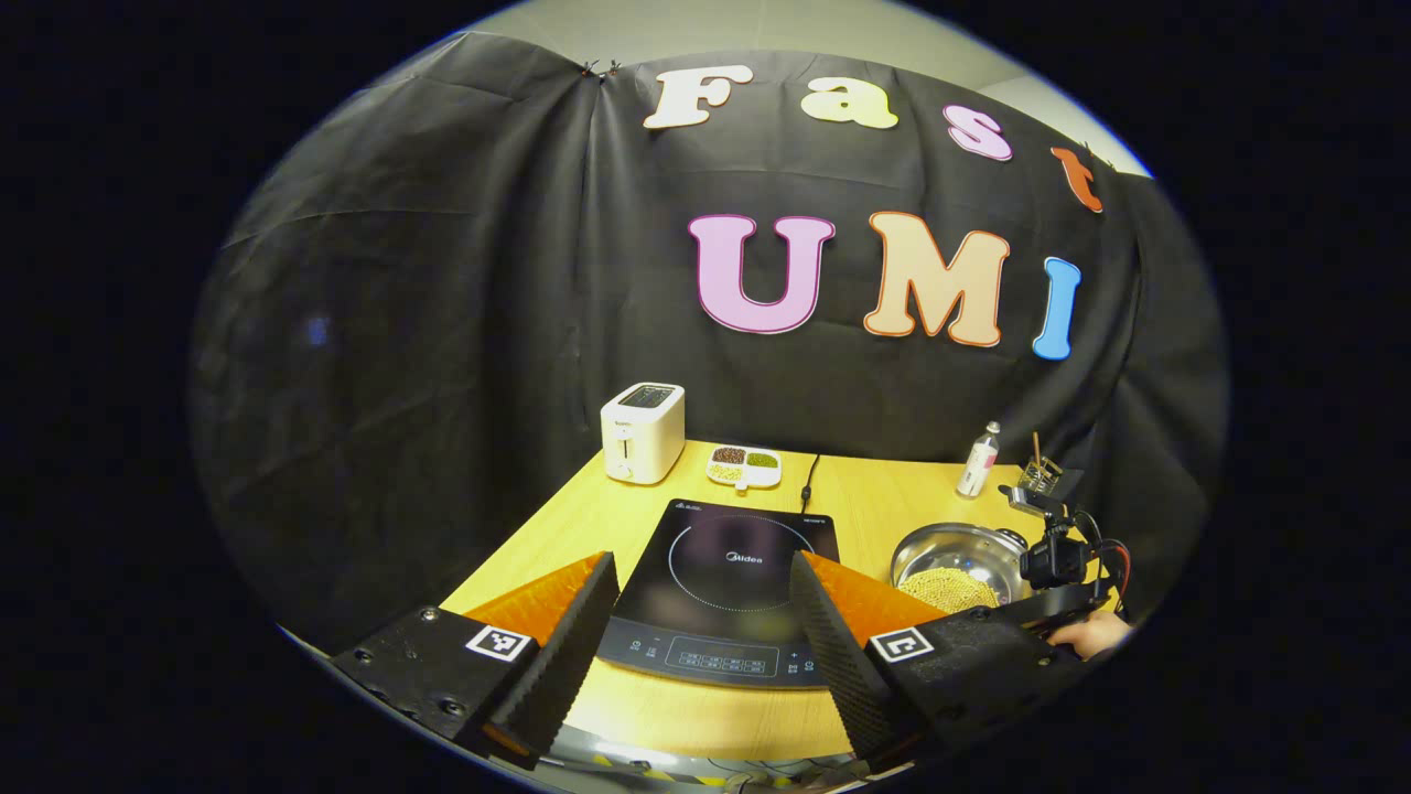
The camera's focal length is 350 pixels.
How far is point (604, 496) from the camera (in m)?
0.600
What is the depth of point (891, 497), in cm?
60.7
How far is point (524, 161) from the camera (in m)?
0.524
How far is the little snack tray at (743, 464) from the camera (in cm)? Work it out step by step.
Physical size: about 15.7 cm
Edge pixels: (706, 464), (782, 473)
Size in the image = sqrt((782 - 706)^2 + (473 - 464)^2) = 77 px
Distance from the camera = focal length * physical size / size in the image = 350 * 15.7 / 77 = 71.4 cm
